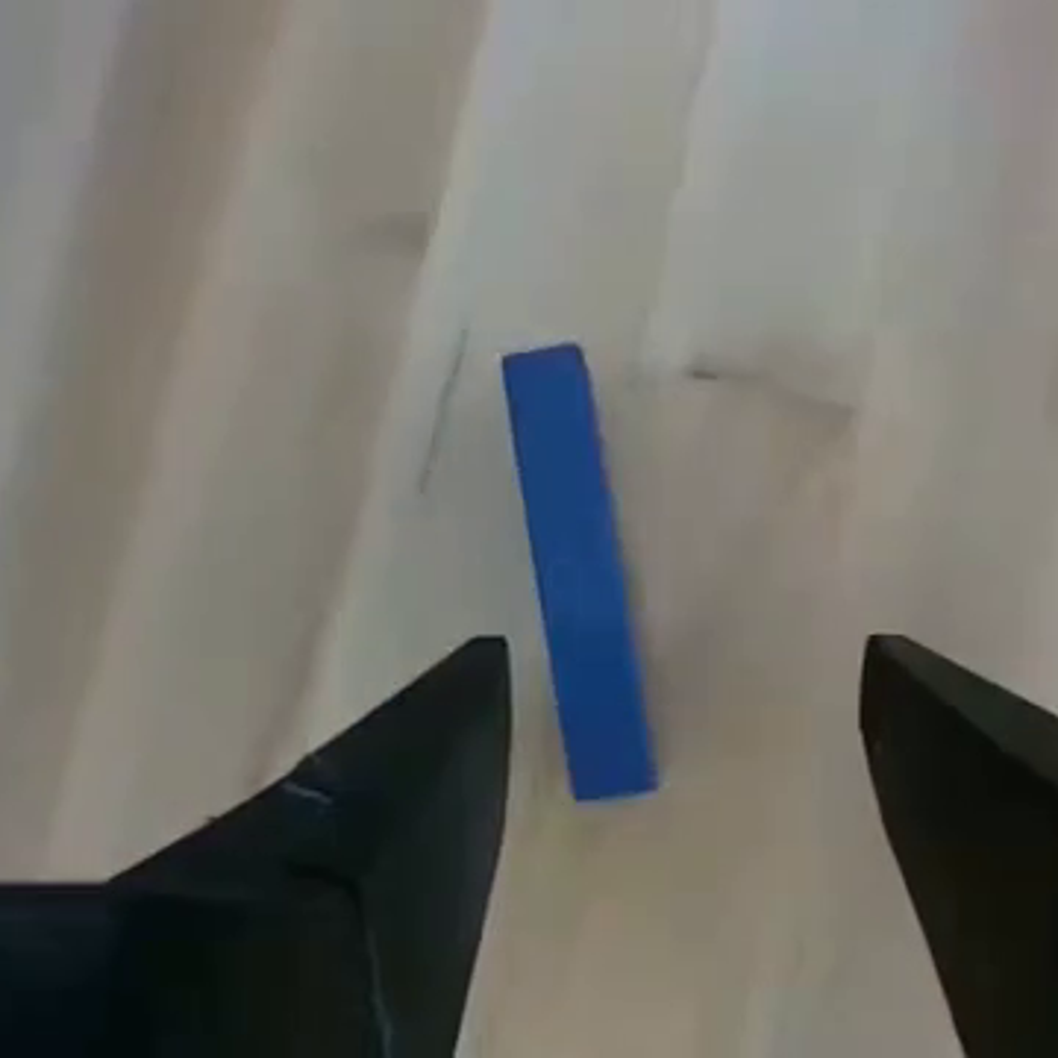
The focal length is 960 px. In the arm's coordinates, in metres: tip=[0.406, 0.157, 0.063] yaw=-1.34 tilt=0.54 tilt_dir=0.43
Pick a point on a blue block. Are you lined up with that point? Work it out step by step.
Blue block: at (580, 574)
Going straight down, the gripper lands at: (717, 686)
Gap right in the image ≈ -0.022 m
Gap up in the image ≈ 0.017 m
Image right, in the arm's axes = (cos(yaw), sin(yaw)) = (cos(-1.34), sin(-1.34)) = (0.229, -0.973)
Image up, in the arm's axes = (-sin(yaw), cos(yaw)) = (0.973, 0.229)
Move = gap right × image right + gap up × image up = -0.022 × (0.229, -0.973) + 0.017 × (0.973, 0.229) = (0.012, 0.025) m
Goal = tip + move = (0.406, 0.157) + (0.012, 0.025) = (0.418, 0.182) m
Distance to move = √(0.012² + 0.025²) = 0.028 m
Lined up (within 0.02 m)? 0.028 ≥ 0.02, so no
